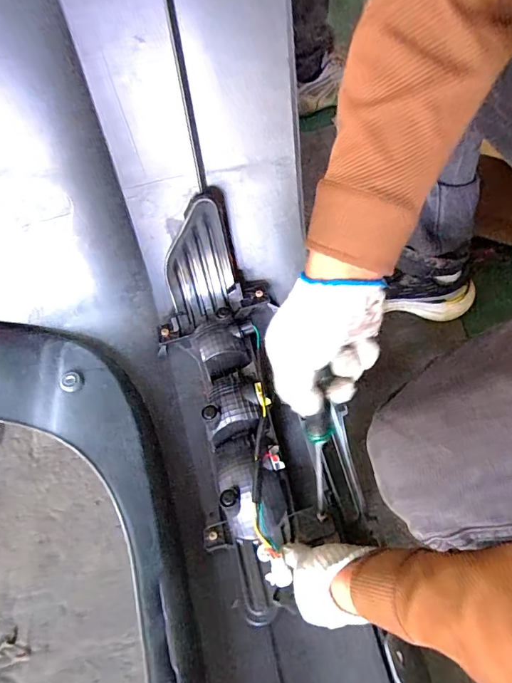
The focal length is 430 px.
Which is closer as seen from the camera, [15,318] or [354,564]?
[354,564]

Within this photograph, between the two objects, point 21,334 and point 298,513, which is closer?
point 298,513

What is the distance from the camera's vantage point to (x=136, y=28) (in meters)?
0.513

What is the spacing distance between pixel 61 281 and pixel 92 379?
14.8 cm

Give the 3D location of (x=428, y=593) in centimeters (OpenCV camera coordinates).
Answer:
(13.8, 20.2, 34.1)

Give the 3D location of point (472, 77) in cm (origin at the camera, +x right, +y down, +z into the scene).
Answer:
(14.9, -18.2, 29.2)

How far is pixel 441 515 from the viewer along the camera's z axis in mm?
329

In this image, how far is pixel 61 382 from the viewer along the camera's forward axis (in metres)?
0.590

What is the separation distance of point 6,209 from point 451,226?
1.974ft

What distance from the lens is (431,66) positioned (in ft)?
0.927

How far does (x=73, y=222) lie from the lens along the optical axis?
1.967 feet

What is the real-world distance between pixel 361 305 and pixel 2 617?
0.627 m

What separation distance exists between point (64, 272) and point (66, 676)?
1.706 ft

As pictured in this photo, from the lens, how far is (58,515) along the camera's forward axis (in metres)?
0.636

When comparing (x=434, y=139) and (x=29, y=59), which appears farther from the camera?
(x=29, y=59)

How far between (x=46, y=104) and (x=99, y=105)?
61mm

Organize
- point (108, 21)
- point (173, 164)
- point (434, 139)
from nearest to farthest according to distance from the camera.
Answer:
point (434, 139), point (108, 21), point (173, 164)

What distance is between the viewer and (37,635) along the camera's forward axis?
56.7 centimetres

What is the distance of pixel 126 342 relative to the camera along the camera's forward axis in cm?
65.9

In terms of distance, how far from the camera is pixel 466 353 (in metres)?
0.381

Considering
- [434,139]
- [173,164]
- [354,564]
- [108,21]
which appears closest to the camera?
[434,139]

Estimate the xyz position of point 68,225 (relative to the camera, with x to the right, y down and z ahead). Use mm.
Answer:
(-257, -159, 599)

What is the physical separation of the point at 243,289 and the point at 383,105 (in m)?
0.375
